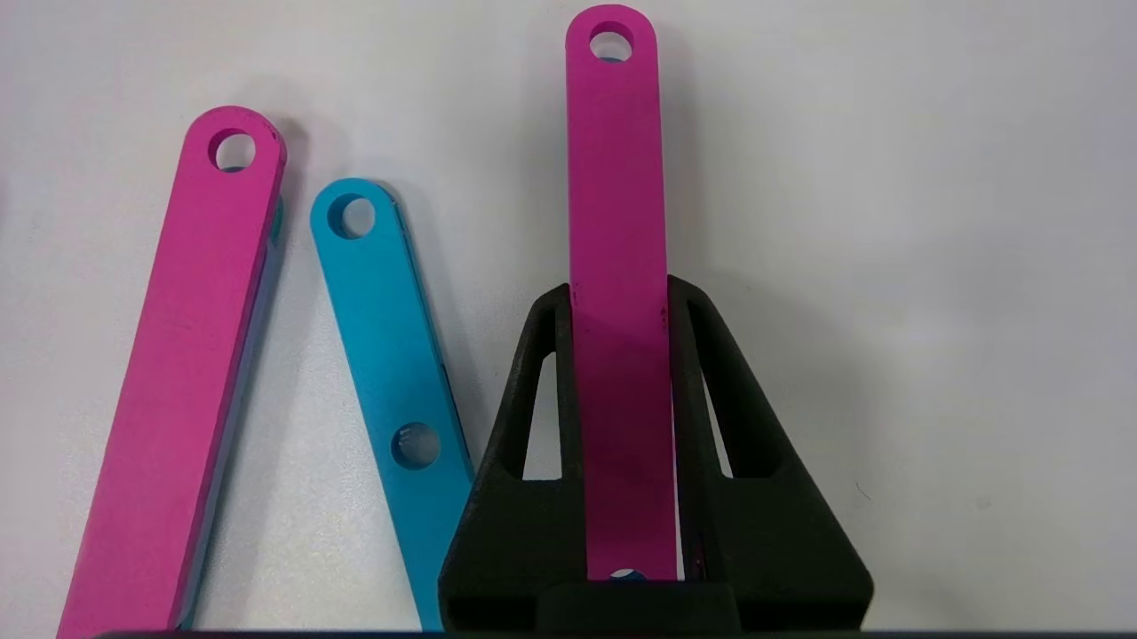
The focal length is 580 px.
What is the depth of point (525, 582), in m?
0.071
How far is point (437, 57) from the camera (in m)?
0.135
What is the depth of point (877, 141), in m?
0.138
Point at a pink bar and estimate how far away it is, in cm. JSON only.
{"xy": [174, 381], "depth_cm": 11.4}
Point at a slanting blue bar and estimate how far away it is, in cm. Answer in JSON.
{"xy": [391, 390], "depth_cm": 12.1}
